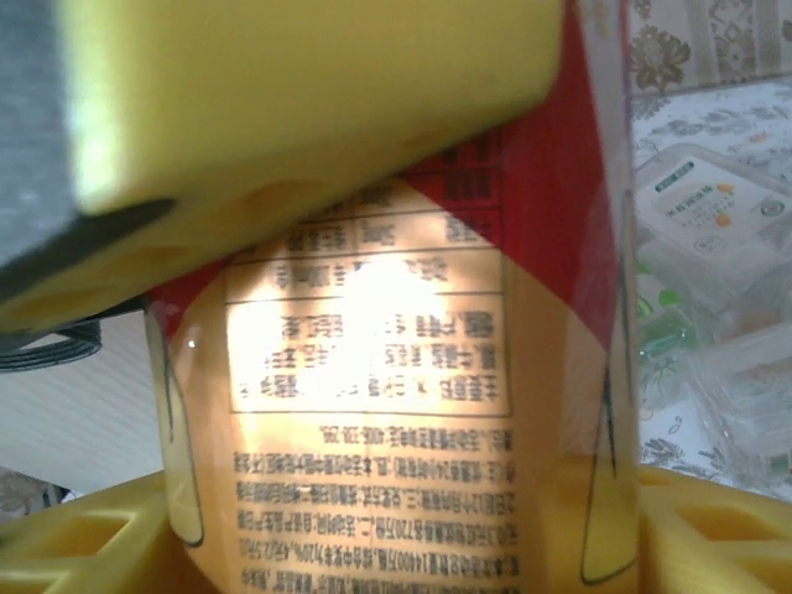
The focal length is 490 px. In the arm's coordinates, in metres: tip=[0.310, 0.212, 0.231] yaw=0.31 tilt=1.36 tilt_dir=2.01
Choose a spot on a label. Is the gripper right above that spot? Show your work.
Label: pixel (705, 209)
Going straight down, the gripper lands at: (405, 480)
Offset right in the picture ≈ 0.133 m
Offset up in the picture ≈ 0.218 m
Picture right, in the arm's axes = (cos(yaw), sin(yaw)) = (cos(0.31), sin(0.31)) = (0.952, 0.305)
Picture up, in the arm's axes = (-sin(yaw), cos(yaw)) = (-0.305, 0.952)
Move = offset right * picture right + offset up * picture up = 0.133 * (0.952, 0.305) + 0.218 * (-0.305, 0.952) = (0.060, 0.248) m
New position = tip + move = (0.310, 0.212) + (0.060, 0.248) = (0.370, 0.460) m
Distance to move = sqrt(0.060^2 + 0.248^2) = 0.255 m
Lined up (within 0.02 m)? 0.255 >= 0.02, so no
